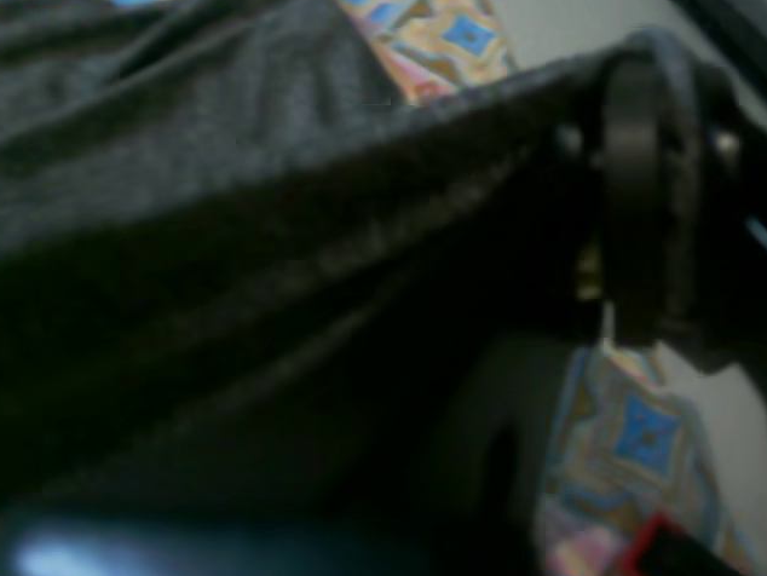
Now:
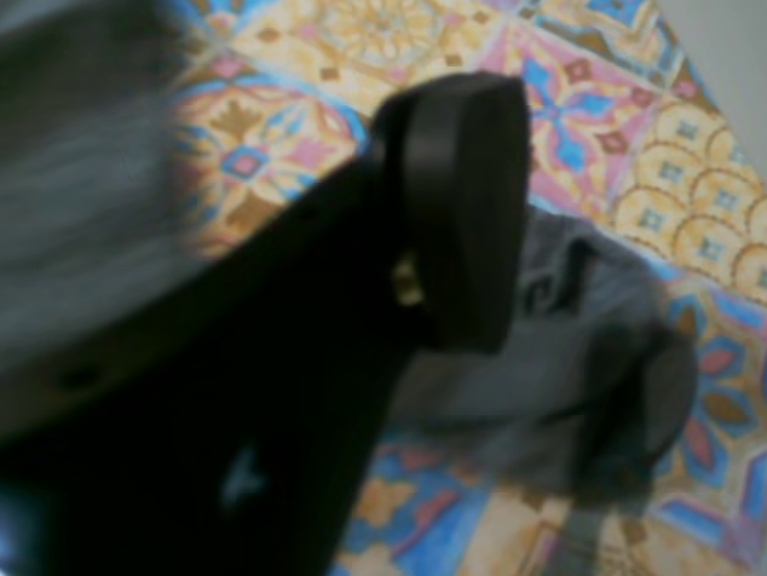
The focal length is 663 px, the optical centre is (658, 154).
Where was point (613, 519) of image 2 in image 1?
hidden
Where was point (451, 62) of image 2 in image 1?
hidden
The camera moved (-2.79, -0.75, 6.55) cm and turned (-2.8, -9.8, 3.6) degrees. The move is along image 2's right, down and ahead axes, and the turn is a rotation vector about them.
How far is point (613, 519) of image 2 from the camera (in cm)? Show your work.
Match in image 1: hidden, so can't triangulate
Depth ≈ 20.1 cm
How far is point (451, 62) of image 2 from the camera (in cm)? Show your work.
Match in image 1: hidden, so can't triangulate
Depth ≈ 28.7 cm
